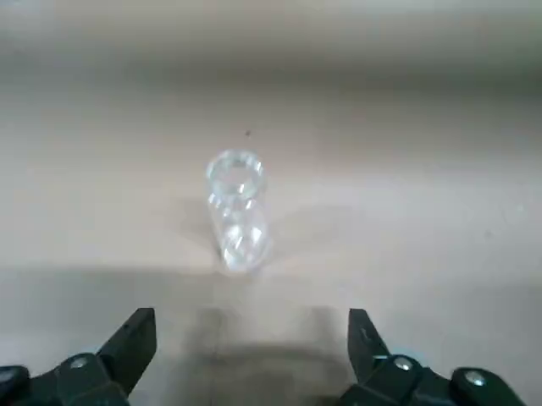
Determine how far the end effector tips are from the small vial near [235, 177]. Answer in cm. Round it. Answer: 8cm
